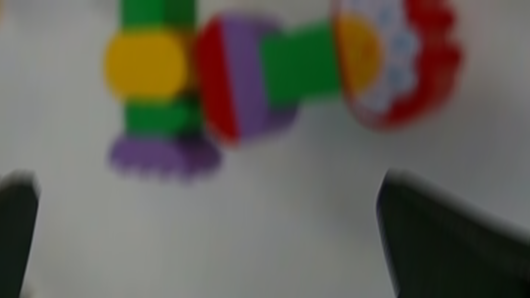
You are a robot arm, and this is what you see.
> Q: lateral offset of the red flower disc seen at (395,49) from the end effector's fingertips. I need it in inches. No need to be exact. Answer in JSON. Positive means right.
{"right_in": 3}
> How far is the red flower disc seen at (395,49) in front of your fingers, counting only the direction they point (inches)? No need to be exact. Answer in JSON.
{"result_in": 3}
